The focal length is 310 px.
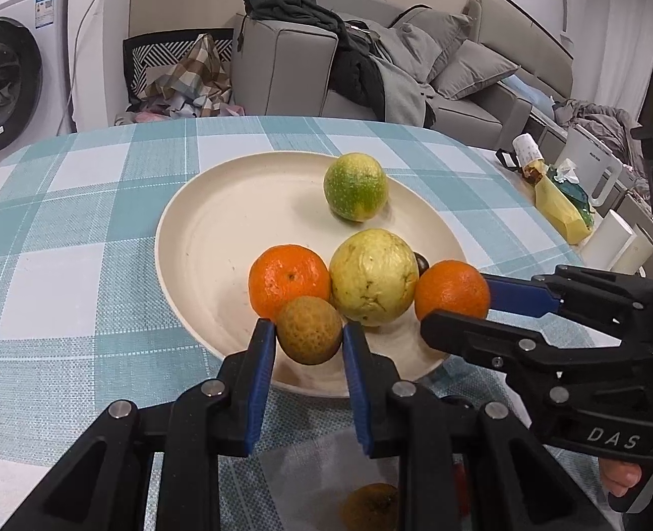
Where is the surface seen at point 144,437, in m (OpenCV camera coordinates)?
(-0.047, 0.046, 0.062)

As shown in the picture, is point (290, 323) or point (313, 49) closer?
point (290, 323)

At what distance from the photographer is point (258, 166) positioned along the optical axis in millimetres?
231

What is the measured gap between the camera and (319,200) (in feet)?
0.80

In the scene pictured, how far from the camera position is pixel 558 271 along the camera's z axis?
0.504ft

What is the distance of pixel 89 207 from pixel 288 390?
0.20 m

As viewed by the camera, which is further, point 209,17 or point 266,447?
point 209,17

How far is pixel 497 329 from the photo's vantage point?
0.11m

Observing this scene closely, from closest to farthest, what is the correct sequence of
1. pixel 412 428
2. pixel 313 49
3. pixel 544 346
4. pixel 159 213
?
pixel 412 428 < pixel 544 346 < pixel 159 213 < pixel 313 49

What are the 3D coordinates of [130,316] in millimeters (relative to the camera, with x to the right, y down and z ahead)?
(-107, 30, 144)

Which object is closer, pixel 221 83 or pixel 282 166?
pixel 282 166

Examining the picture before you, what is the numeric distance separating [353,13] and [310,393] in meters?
1.65

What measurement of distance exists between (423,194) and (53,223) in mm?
338

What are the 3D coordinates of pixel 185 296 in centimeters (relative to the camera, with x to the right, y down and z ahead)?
(-7.3, 1.6, 14.8)

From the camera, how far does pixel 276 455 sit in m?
0.12

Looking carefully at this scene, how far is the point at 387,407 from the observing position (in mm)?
78

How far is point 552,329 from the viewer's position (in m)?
0.21

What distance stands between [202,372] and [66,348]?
0.08 meters

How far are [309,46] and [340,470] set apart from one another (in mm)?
890

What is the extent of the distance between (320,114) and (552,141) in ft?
3.07

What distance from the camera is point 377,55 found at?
93.5cm

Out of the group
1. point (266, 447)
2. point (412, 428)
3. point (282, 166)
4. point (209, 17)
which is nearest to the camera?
point (412, 428)

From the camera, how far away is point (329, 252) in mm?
207
